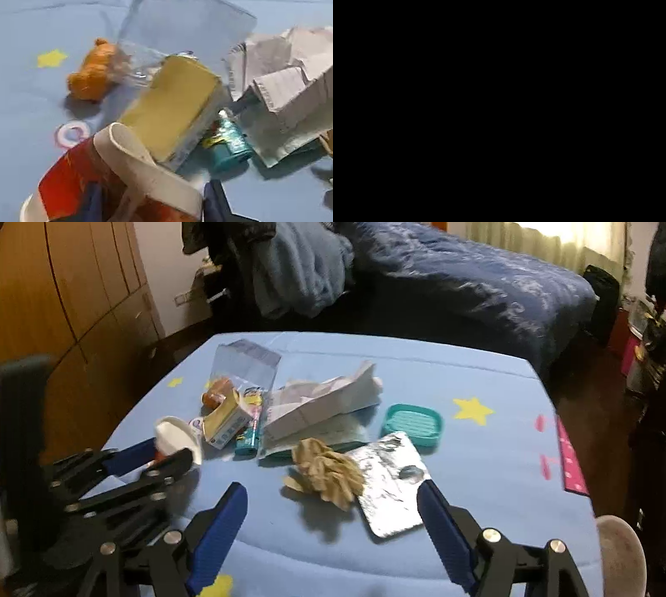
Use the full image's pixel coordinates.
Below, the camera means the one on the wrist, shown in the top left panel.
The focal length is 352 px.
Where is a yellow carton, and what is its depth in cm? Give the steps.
Position in the image: (169, 109)
Endpoints: (146, 88), (204, 132)
Size in pixels = √((204 − 146)² + (132 − 88)²) = 73 px
Actual size ≈ 3.8 cm
Depth = focal length × actual size / size in pixels = 352 × 3.8 / 73 = 18.3 cm
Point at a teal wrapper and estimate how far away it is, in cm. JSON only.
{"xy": [226, 146], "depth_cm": 17.5}
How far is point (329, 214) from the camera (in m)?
0.153
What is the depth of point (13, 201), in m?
0.166
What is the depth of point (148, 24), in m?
0.185
